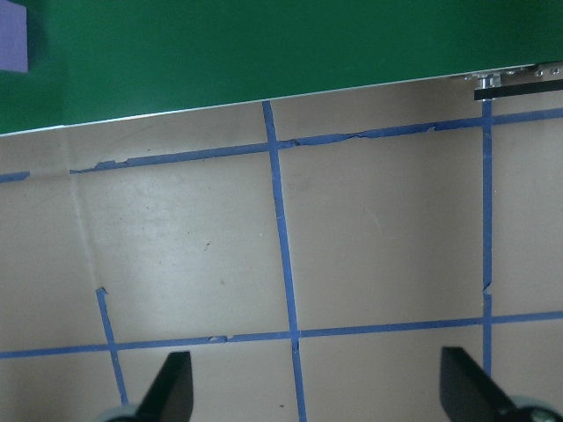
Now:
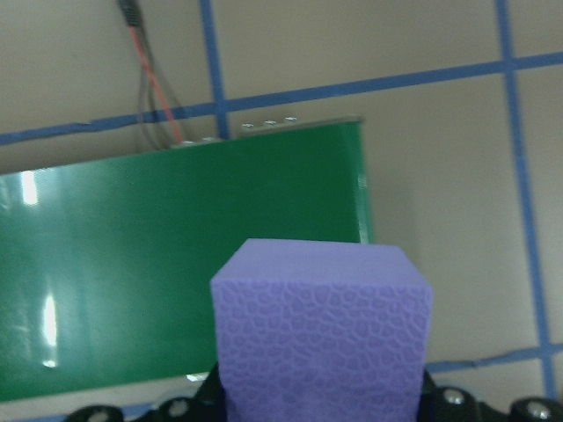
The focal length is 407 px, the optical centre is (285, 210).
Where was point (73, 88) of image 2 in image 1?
out of view
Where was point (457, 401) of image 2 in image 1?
on the gripper
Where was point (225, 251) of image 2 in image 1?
out of view
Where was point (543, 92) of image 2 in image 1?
out of view
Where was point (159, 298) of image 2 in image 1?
[460, 12]
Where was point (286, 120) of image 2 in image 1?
out of view
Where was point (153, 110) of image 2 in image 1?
out of view
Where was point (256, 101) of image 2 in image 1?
out of view
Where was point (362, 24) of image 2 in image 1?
out of view
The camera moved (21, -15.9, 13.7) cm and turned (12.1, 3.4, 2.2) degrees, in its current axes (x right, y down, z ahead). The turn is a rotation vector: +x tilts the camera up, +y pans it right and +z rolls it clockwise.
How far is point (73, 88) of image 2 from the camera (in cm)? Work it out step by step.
In image 1: out of view, so can't triangulate
Estimated depth ≈ 33.0 cm
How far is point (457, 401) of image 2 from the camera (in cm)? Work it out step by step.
In image 1: it moves with the camera, so can't triangulate
Estimated depth ≈ 10.8 cm
